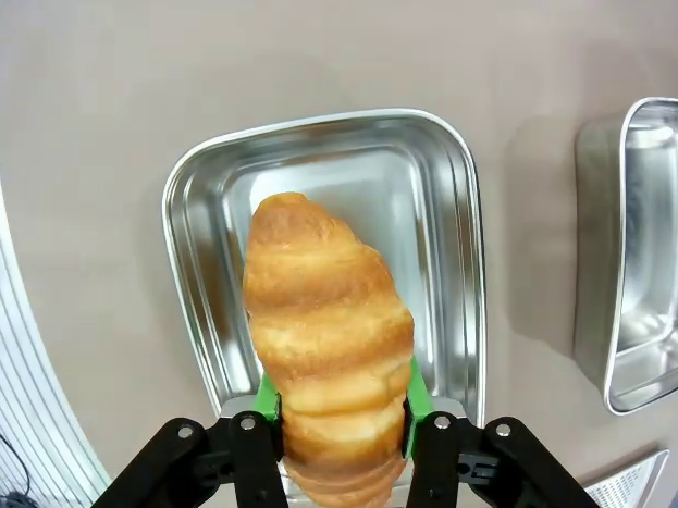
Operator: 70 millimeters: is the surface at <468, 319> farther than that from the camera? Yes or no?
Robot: yes
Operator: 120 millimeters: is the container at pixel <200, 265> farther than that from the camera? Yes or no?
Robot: yes
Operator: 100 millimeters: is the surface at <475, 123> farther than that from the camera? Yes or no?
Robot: yes
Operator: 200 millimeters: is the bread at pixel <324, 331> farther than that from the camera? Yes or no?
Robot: no
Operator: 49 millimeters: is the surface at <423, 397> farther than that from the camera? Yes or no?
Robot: yes
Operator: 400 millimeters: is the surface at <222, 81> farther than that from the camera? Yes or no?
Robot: no
